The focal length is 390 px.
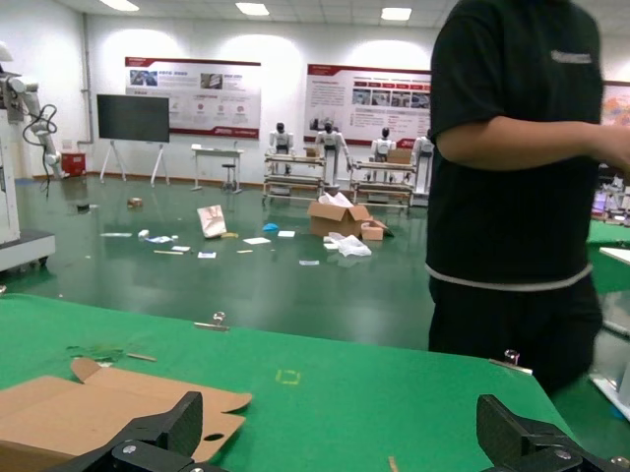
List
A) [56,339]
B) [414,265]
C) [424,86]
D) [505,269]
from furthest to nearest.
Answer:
[424,86] > [414,265] > [505,269] > [56,339]

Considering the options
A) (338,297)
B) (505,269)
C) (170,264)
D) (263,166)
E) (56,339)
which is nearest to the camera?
(56,339)

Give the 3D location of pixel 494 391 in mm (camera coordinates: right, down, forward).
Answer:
(300, 259, 647)

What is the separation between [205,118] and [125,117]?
1.446m

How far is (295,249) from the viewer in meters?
4.007

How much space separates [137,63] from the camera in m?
7.157

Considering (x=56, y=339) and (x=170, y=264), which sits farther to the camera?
(x=170, y=264)

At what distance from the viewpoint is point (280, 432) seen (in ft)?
1.745

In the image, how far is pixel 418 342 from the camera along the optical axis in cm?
241.3

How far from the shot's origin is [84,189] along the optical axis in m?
6.260

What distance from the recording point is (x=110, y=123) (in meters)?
7.121

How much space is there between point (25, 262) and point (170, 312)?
4.091 ft

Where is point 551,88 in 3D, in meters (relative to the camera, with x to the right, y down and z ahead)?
(0.457, -0.292, 0.743)

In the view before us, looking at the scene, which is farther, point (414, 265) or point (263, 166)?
point (263, 166)

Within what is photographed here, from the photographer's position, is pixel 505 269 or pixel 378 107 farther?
pixel 378 107

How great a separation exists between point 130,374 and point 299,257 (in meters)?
3.162

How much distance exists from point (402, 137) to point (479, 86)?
6.495 metres

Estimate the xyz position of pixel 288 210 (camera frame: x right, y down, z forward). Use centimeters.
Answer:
(-41.8, -41.1, 573.5)

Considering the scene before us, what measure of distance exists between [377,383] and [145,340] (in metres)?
0.446

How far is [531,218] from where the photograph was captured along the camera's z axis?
2.661 feet

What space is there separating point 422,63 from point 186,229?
497.6 cm

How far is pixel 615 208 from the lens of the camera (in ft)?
15.175

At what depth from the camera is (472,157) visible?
28.87 inches
